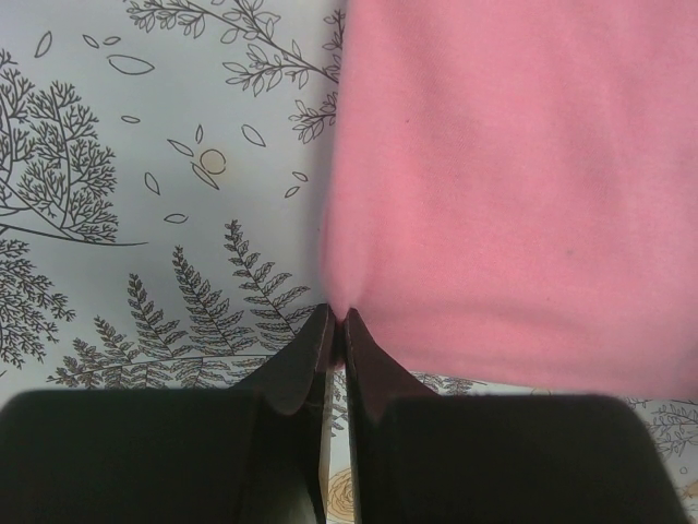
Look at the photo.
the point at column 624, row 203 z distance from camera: 13.2 cm
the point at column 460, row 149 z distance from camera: 12.4 cm
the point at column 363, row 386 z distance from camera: 8.0 cm
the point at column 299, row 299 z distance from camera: 14.8 cm
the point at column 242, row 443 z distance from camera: 3.1 cm
